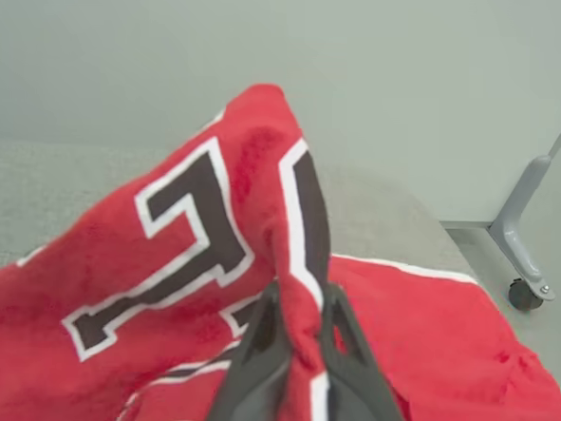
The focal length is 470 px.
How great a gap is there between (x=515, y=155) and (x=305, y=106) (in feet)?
1.387

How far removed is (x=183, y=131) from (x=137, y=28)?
145 mm

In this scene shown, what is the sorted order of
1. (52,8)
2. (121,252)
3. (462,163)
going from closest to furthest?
1. (121,252)
2. (52,8)
3. (462,163)

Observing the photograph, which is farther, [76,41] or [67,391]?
[76,41]

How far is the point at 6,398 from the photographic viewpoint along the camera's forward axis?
12.0 cm

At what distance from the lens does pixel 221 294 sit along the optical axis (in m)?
0.116

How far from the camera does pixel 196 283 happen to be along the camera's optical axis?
0.115 metres

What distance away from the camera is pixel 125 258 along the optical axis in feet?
0.375

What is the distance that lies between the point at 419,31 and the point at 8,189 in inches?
22.38

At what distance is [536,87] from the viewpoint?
78.2 cm

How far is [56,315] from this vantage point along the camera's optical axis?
0.126 meters

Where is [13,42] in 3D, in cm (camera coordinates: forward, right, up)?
(57.8, -31.9, 20.0)

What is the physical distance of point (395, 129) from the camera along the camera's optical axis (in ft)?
2.492

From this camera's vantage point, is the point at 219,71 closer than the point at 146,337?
No

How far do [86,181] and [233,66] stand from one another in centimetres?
35.1

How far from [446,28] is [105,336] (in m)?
0.689

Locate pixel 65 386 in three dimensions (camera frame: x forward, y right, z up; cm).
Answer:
(12.2, -5.8, -4.7)

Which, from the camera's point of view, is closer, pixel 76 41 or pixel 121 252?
pixel 121 252

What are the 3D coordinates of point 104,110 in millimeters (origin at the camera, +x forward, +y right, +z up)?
(645, -236, 132)

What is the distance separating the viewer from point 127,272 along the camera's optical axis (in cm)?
11.6

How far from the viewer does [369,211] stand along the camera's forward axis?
16.58 inches

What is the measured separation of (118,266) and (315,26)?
0.587 meters

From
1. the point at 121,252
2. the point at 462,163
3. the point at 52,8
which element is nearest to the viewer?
the point at 121,252
